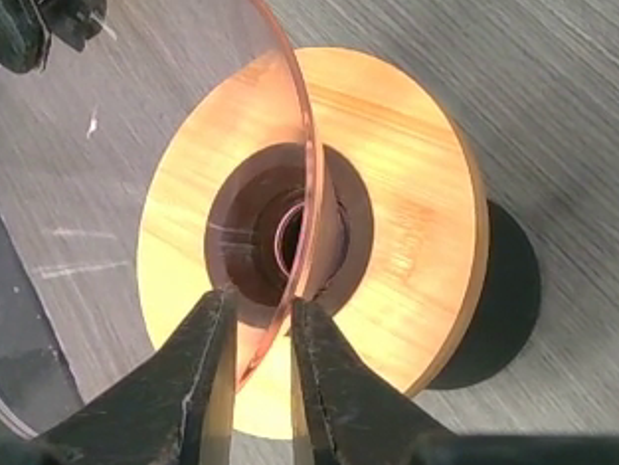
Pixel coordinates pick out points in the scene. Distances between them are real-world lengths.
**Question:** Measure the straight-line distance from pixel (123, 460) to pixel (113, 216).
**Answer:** About 19.0 centimetres apart.

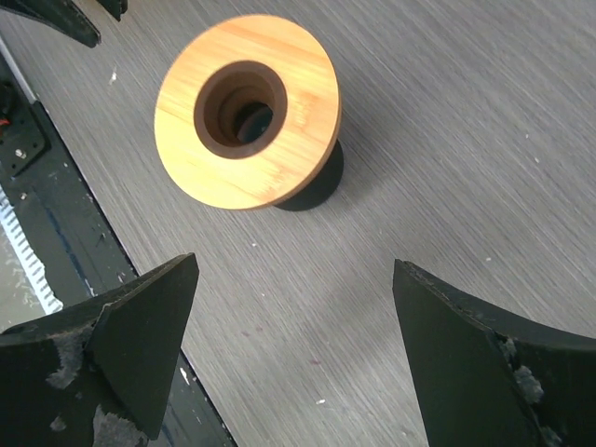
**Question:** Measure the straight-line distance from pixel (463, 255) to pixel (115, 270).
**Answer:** About 35.9 centimetres apart.

